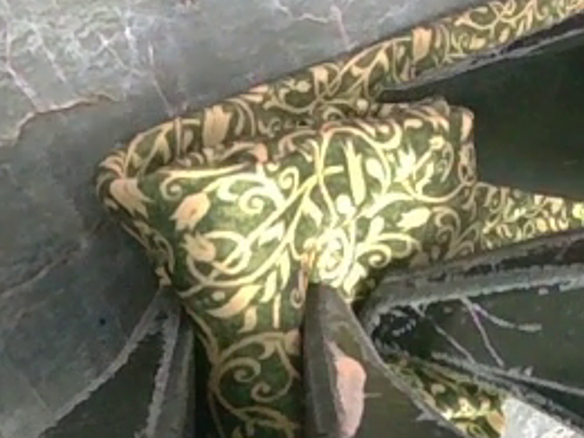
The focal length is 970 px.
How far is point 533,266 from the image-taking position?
13.7cm

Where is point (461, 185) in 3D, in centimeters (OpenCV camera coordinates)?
(2.7, -0.6, 15.8)

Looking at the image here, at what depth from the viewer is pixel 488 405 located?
17.1cm

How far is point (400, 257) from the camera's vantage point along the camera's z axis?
15.0 cm

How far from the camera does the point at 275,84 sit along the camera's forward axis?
0.556ft

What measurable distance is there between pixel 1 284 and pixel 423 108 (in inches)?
2.82

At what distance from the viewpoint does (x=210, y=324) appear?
4.82 inches

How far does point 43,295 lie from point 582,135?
0.332 feet

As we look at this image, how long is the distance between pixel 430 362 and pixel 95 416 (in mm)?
70

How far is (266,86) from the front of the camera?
16.8 cm

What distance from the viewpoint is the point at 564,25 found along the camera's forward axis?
0.168m

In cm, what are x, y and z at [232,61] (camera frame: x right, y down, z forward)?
(-1.0, -2.7, 16.5)

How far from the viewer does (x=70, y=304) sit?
0.475ft

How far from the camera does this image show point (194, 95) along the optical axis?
6.28 inches

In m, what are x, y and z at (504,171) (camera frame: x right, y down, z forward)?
(0.040, -0.009, 0.186)

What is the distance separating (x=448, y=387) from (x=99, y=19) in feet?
0.269

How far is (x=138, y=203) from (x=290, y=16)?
6.6 cm

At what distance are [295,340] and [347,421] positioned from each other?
0.034 meters
